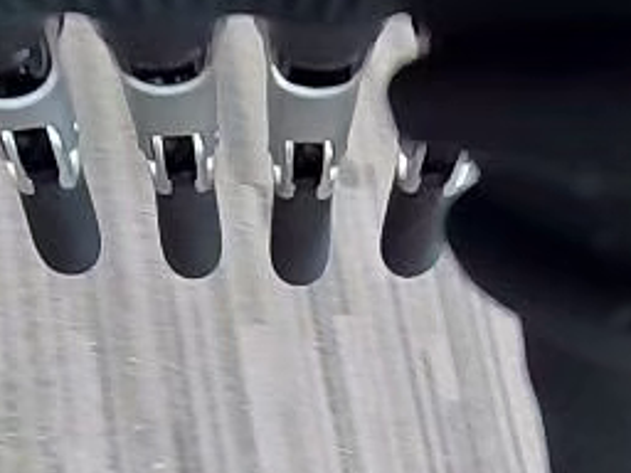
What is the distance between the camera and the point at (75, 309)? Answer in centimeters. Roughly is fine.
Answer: ~62 cm
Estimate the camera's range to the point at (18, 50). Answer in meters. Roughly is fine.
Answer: ~0.12 m
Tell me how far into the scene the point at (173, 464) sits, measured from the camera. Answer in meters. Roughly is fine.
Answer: ~0.60 m
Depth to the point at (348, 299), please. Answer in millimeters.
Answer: ~766 mm
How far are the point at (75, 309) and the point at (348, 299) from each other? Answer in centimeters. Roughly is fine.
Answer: ~28 cm
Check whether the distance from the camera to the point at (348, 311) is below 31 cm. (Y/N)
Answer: N
